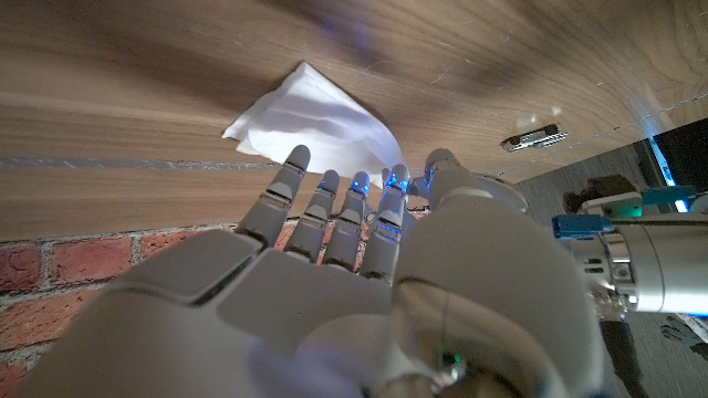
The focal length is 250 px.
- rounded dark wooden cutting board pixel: Not in the image
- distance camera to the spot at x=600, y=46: 19.3 cm
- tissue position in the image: x=315, y=123
